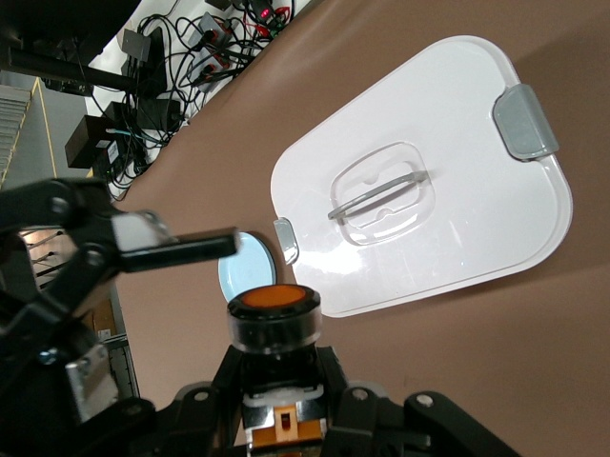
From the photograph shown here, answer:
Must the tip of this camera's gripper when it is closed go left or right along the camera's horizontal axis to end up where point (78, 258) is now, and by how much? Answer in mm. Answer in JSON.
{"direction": "left", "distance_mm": 78}

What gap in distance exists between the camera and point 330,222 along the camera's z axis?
1.509ft

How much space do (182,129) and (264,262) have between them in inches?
17.73

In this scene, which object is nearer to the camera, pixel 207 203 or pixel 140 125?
pixel 207 203

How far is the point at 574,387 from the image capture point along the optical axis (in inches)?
16.94

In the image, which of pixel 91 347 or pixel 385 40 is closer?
pixel 91 347

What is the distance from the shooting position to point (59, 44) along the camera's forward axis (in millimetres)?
890

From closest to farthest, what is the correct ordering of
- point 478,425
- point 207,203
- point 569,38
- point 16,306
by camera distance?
point 478,425, point 16,306, point 569,38, point 207,203

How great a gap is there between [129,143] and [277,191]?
78.8cm

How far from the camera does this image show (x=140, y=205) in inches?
44.42

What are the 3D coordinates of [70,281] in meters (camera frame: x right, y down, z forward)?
(-0.093, 0.020, 0.143)

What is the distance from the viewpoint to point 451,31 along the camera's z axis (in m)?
0.497

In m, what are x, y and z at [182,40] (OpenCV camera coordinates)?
(-0.311, -0.473, 0.913)

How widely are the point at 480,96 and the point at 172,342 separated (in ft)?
3.287

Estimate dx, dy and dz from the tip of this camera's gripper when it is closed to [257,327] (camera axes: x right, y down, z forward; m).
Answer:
(-0.006, -0.026, -0.038)

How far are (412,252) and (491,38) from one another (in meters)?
0.305

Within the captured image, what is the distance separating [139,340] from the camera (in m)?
1.192

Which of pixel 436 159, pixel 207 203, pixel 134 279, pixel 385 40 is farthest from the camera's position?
pixel 134 279

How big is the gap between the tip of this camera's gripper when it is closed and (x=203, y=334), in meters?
0.846

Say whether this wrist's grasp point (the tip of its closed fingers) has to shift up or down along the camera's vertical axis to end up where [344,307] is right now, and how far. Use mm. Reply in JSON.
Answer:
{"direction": "down", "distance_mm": 36}

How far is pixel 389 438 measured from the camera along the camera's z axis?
0.103 m

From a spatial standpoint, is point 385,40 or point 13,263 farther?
point 385,40

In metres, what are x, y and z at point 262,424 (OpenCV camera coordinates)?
(-0.015, 0.064, 0.122)

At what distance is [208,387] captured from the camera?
0.403ft

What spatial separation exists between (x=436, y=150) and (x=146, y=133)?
35.82 inches

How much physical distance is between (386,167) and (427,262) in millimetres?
112

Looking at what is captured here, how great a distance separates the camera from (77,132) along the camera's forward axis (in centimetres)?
114.7
